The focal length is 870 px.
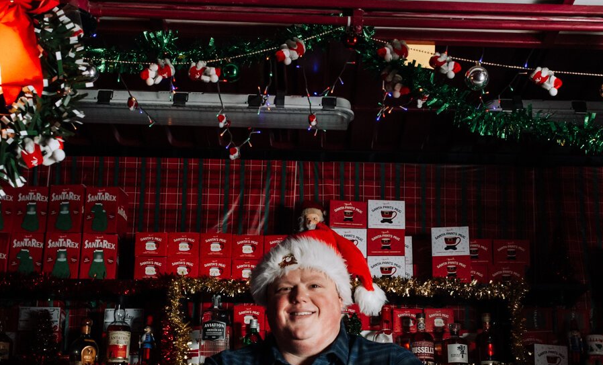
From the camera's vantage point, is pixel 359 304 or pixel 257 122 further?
pixel 257 122

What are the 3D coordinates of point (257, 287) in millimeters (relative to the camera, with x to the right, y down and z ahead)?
(-135, 320, 2628)

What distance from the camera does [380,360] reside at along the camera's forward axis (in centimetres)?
230

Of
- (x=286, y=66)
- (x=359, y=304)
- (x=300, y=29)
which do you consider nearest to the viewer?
(x=359, y=304)

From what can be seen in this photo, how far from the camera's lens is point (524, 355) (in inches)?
186

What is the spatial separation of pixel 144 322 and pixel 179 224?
28.7 inches

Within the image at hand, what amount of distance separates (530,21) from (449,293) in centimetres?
170

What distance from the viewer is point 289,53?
12.5 feet

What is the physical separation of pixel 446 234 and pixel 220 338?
4.80 feet

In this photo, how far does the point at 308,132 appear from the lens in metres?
5.41

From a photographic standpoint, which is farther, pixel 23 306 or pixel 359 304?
pixel 23 306

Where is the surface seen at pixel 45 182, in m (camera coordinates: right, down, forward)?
(-1.66, 0.00, 5.61)

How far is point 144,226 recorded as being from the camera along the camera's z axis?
5539 mm

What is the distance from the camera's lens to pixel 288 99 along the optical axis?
187 inches

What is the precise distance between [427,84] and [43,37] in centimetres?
213

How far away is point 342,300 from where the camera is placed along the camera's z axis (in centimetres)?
262

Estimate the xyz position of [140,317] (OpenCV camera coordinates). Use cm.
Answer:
(-96, 81, 515)

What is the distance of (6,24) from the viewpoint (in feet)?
6.85

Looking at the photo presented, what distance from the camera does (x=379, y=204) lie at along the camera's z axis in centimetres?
516

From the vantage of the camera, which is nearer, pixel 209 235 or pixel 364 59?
pixel 364 59

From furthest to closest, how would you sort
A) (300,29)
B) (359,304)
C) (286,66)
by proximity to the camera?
(286,66) → (300,29) → (359,304)

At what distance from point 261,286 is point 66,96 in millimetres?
792

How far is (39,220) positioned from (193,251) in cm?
93
